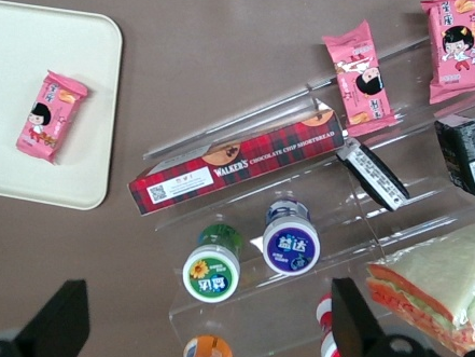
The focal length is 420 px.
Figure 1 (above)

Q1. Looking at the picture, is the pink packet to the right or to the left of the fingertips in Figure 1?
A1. right

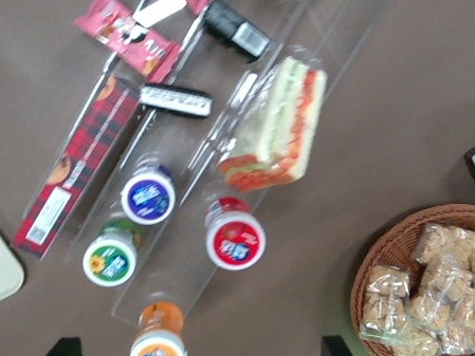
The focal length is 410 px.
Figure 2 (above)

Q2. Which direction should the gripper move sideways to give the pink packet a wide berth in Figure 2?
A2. right

